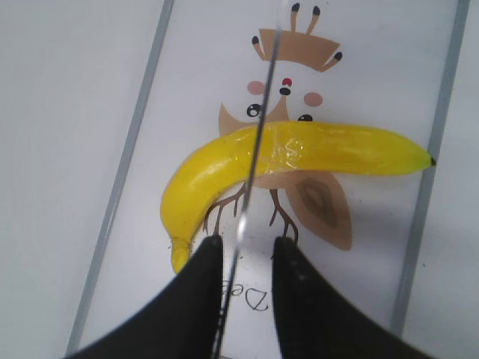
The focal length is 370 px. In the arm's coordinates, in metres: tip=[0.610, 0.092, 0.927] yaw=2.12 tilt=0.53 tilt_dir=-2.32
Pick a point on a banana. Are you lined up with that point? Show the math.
Banana: at (299, 153)
Going straight down, the gripper lands at: (276, 244)
Offset right in the picture ≈ 0.017 m
Offset up in the picture ≈ 0.060 m
Picture right, in the arm's axes = (cos(yaw), sin(yaw)) = (cos(2.12), sin(2.12)) = (-0.522, 0.853)
Picture up, in the arm's axes = (-sin(yaw), cos(yaw)) = (-0.853, -0.522)
Move = offset right × picture right + offset up × picture up = 0.017 × (-0.522, 0.853) + 0.060 × (-0.853, -0.522) = (-0.060, -0.017) m
Target = tip + move = (0.610, 0.092) + (-0.060, -0.017) = (0.550, 0.075) m
Distance to move = √((-0.060)² + (-0.017)²) = 0.062 m
Lined up (within 0.02 m)? 0.062 ≥ 0.02, so no
